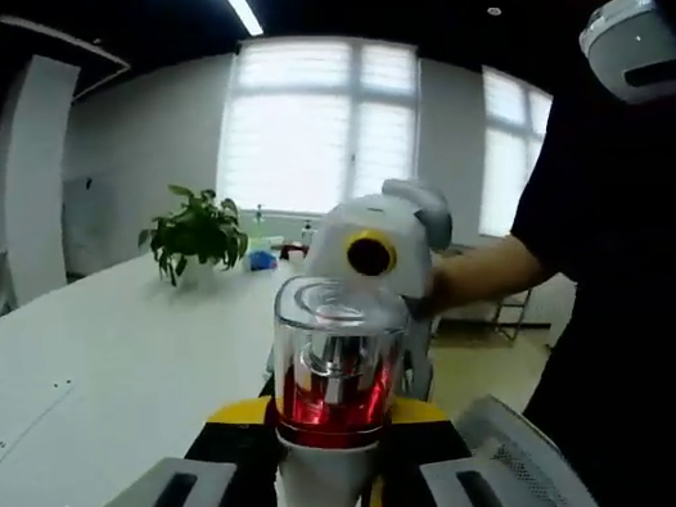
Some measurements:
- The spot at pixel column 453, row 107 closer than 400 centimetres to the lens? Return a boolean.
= true
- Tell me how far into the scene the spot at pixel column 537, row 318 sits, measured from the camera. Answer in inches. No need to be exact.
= 97
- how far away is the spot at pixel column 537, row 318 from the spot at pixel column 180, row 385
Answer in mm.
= 3357
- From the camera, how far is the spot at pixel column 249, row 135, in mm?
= 2252
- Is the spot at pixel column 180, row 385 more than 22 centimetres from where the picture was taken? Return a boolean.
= true
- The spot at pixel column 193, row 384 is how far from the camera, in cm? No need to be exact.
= 40
